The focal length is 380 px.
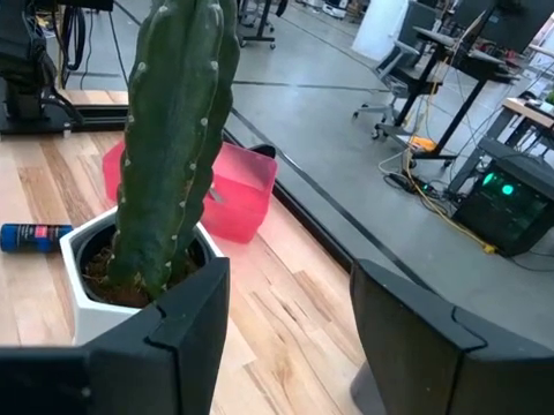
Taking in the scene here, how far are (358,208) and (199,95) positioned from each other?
241.3 cm

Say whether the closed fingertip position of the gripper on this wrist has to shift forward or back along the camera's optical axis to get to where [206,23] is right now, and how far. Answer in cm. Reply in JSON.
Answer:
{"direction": "forward", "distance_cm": 9.9}

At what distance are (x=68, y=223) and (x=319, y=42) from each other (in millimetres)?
5804

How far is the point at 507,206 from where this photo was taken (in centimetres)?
264.4

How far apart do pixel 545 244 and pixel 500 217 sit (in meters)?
0.678

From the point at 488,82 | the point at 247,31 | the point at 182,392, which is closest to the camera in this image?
the point at 182,392

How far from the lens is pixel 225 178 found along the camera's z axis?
71.6 cm

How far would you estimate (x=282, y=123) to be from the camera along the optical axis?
10.787 ft

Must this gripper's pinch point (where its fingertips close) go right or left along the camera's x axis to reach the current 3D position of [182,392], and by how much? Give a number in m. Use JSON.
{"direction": "left", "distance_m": 0.020}

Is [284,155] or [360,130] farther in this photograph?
[360,130]

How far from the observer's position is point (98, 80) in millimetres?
2840

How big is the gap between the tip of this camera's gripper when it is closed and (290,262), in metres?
0.486

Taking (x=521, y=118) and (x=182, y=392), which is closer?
(x=182, y=392)

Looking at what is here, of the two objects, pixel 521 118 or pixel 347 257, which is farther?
pixel 521 118

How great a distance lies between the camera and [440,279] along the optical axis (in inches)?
86.94

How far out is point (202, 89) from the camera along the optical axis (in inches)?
8.71

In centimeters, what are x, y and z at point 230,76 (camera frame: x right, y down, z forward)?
(-3.0, -8.3, 23.7)

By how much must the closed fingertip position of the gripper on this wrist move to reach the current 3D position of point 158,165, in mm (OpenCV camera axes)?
(-83, -47, 135)

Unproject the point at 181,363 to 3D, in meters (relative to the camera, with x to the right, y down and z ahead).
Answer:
(-0.016, 0.026, 0.061)

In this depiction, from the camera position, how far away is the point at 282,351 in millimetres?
458

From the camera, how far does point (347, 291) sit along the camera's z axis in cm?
58.2

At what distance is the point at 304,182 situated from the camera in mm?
2596

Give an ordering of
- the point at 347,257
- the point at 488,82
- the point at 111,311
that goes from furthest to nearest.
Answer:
the point at 488,82
the point at 347,257
the point at 111,311

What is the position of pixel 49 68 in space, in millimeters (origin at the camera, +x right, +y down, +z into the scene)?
(-366, -223, 579)

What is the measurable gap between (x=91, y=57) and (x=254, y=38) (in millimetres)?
2341

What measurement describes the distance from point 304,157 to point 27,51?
245.3cm

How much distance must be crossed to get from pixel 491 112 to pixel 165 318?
375.5cm
